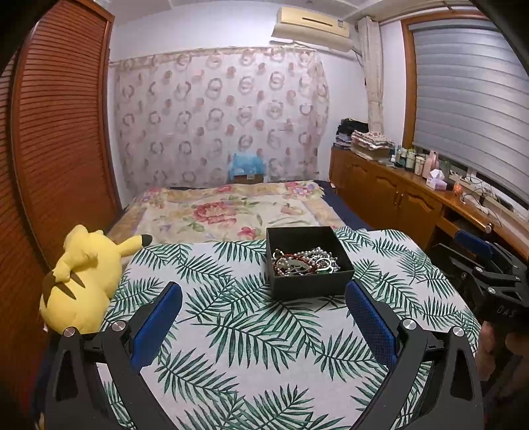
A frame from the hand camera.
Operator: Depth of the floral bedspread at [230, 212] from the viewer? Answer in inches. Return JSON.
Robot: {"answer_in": 47.0}
